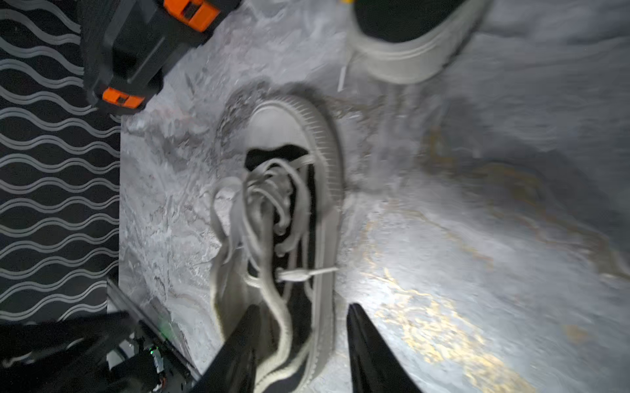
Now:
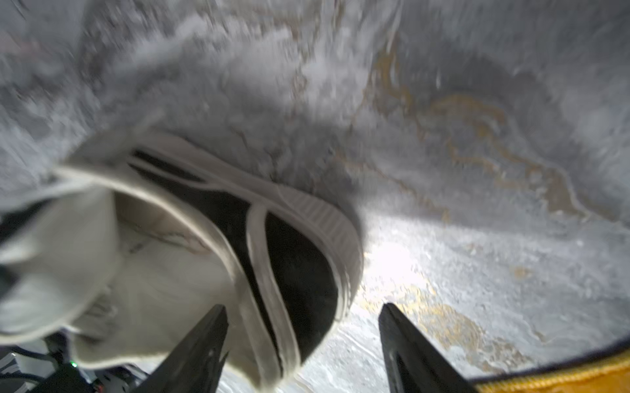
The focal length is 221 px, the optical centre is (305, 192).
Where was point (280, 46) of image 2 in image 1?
[353, 123]
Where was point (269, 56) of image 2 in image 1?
[345, 129]
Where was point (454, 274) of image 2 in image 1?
[501, 324]
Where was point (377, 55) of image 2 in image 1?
[426, 132]
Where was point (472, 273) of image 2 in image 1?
[520, 326]
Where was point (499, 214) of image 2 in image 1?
[543, 269]
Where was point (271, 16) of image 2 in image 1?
[350, 105]
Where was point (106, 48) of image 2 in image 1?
[236, 118]
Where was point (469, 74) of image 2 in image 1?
[504, 150]
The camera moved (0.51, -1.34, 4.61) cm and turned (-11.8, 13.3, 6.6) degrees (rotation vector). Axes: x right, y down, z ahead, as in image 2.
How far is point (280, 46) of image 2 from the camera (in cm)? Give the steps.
Match in image 1: (353, 123)
Lens distortion: small, but non-square pixels can throw off triangulation
Depth ≈ 13.5 cm
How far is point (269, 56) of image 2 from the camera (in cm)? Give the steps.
Match in image 1: (345, 129)
Lens distortion: small, but non-square pixels can throw off triangulation
Depth ≈ 13.8 cm
